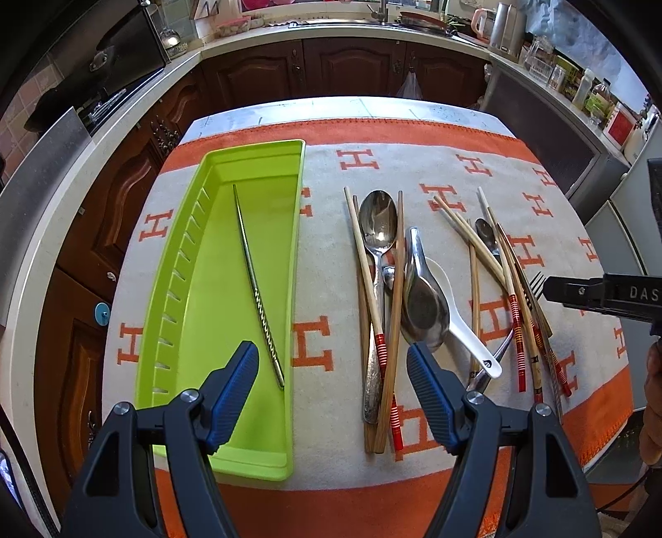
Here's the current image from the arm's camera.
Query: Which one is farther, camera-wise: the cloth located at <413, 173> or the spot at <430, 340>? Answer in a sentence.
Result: The cloth located at <413, 173> sits farther back.
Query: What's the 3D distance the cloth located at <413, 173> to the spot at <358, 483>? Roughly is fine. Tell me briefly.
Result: 13 inches
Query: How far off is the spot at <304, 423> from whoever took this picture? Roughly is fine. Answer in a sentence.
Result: It's about 7 inches away.
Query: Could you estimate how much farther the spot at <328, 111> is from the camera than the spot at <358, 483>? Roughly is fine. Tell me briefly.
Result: Roughly 9 inches.
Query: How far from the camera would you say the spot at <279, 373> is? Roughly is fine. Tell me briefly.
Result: 7 inches or so.
